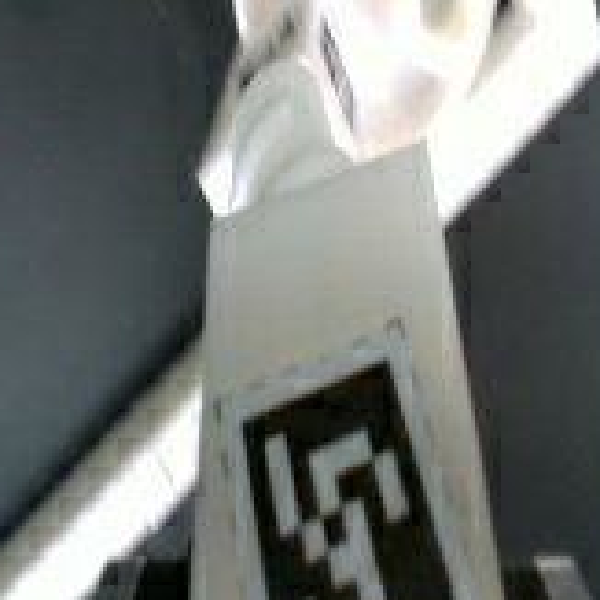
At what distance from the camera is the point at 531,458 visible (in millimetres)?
311

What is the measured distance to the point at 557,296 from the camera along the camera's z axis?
0.945ft

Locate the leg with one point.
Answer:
(318, 322)

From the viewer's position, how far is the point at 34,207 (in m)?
0.249

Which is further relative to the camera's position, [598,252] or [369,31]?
[598,252]

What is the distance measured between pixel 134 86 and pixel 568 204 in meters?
0.201

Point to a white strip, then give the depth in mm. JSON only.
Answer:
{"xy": [49, 506], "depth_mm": 279}

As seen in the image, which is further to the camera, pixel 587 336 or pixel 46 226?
pixel 587 336

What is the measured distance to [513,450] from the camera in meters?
0.308

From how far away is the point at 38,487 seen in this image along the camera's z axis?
0.922ft

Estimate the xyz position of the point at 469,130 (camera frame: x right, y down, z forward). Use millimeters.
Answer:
(67, -38, 231)

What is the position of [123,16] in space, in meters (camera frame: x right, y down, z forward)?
(-0.071, -0.064, 0.234)

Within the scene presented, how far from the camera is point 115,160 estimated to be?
0.248 meters

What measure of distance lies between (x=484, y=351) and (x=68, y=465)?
206 millimetres

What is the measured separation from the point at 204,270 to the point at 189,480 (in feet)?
0.174

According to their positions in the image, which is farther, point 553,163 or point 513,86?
point 553,163

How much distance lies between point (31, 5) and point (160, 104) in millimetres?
53

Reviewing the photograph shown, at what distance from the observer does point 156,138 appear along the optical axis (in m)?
0.248

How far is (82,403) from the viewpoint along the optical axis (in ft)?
0.896
